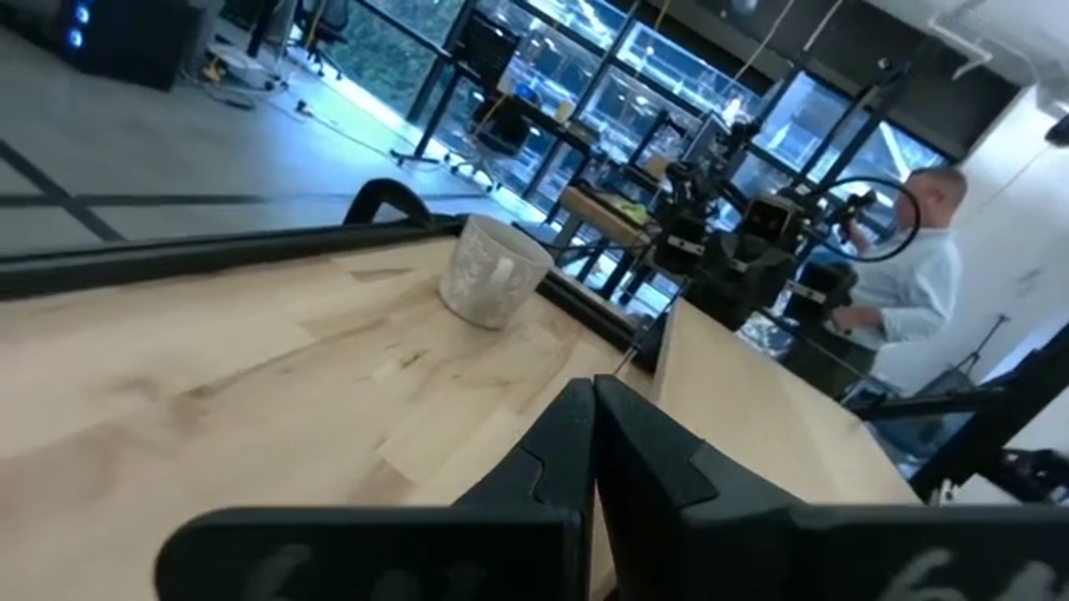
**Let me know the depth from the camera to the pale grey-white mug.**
Around 0.541 m.

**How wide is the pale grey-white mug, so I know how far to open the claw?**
Close to 0.094 m.

